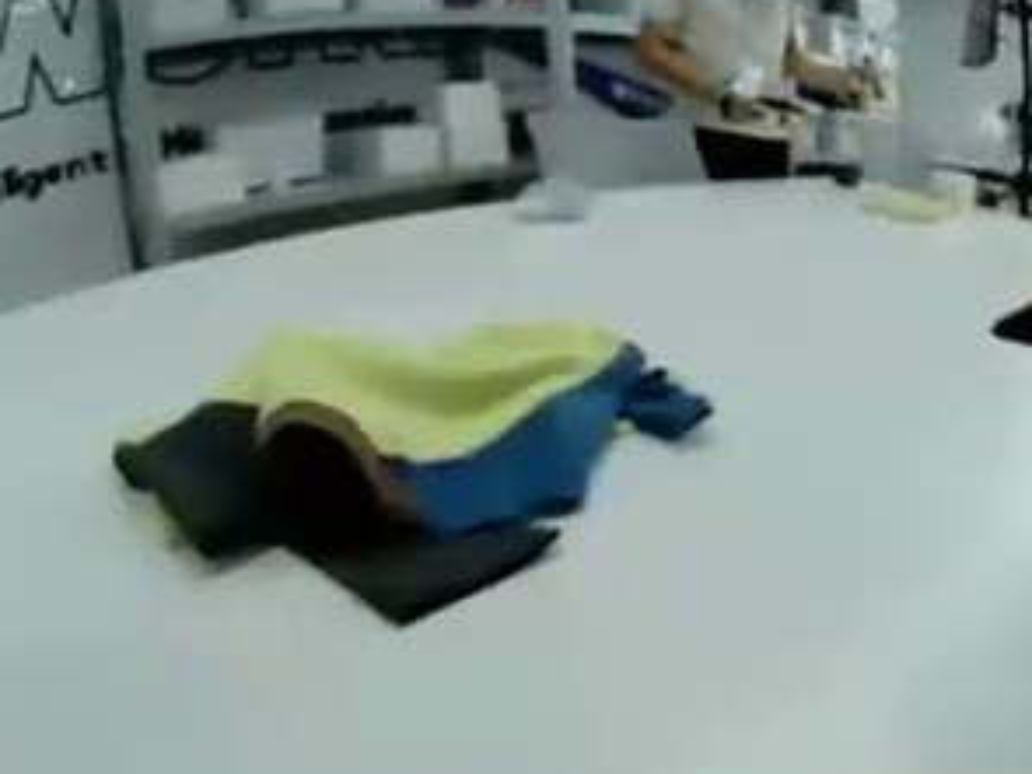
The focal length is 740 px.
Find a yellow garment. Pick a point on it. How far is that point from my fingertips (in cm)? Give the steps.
Where the fingertips would meet: pixel (415, 772), depth ≈ 12.4 cm
Yellow garment: pixel (421, 401), depth ≈ 41.7 cm
Forward = object depth − fingertip depth = 41.7 − 12.4 = 29.3 cm
Right of the fingertips ≈ -0.2 cm
Down from the fingertips ≈ -9.8 cm
Total distance = √(forward² + right² + down²) = √(29.3² + (-0.2)² + (-9.8)²) = 30.9 cm
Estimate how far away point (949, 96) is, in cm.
356.6
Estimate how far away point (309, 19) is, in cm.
185.5
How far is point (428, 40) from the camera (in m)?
2.701
